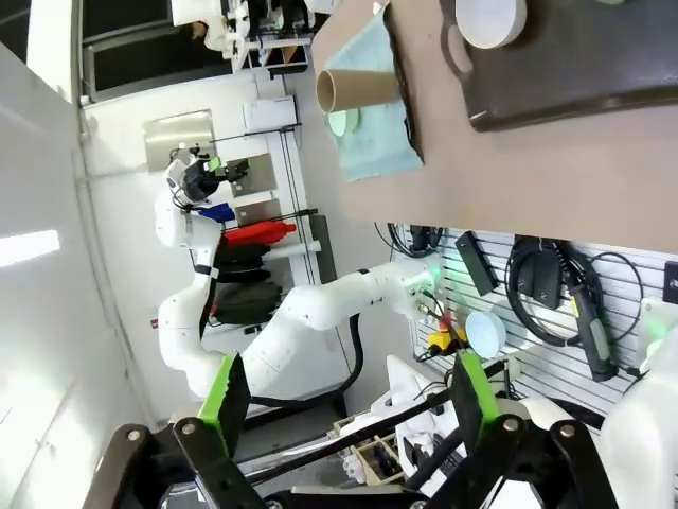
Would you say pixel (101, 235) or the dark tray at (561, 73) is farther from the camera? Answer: Pixel (101, 235)
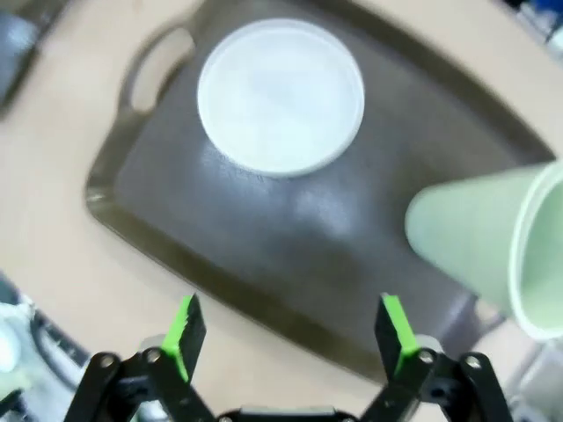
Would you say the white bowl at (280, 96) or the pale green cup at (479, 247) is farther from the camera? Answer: The white bowl
